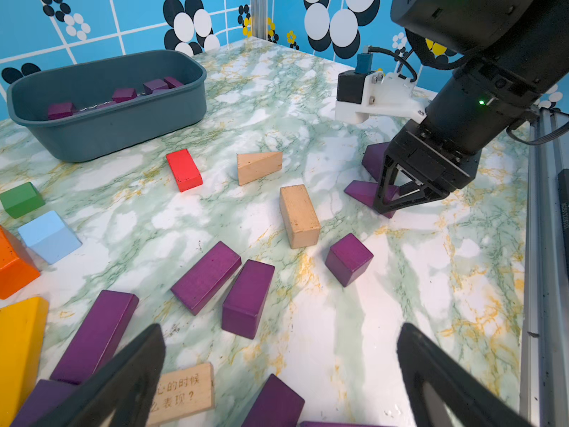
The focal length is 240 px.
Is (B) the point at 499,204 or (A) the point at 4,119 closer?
(B) the point at 499,204

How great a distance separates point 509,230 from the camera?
289 millimetres

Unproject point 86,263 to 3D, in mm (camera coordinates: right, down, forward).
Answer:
(-195, 46, 230)

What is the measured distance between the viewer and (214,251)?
0.23 metres

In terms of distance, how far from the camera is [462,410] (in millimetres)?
68

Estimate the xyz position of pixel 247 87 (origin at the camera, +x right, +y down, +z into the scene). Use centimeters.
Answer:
(-7.8, -24.9, 48.7)

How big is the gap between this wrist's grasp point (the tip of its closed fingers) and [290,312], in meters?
0.12

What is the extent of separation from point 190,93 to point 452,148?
333 mm

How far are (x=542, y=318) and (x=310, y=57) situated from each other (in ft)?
2.05

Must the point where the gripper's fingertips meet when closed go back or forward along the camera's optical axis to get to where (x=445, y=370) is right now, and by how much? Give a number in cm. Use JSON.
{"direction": "back", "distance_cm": 2.3}

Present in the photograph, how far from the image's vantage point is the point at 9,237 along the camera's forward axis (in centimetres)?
21.6

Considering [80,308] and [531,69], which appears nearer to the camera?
[531,69]

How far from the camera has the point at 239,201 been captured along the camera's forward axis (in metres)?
0.29

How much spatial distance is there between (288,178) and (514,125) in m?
0.22

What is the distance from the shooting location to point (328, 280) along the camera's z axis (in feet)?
0.77

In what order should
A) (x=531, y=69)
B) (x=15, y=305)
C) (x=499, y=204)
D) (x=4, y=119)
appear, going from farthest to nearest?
(x=4, y=119)
(x=499, y=204)
(x=15, y=305)
(x=531, y=69)

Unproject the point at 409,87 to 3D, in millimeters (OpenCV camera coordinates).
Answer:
(118, -112, 226)

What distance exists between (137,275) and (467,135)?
30.8cm

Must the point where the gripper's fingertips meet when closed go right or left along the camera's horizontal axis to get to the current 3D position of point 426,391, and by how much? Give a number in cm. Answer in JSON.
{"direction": "right", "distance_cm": 5.1}

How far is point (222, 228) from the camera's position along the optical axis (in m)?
0.27

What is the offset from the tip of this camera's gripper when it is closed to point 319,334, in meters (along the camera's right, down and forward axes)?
(0.032, 0.049, 0.109)

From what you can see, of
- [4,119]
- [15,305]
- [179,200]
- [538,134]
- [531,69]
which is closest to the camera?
[531,69]

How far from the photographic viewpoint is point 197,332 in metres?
0.20

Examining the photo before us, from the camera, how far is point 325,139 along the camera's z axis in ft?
1.25

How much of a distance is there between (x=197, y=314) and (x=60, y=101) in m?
0.40

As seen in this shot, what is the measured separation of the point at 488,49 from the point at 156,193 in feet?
1.10
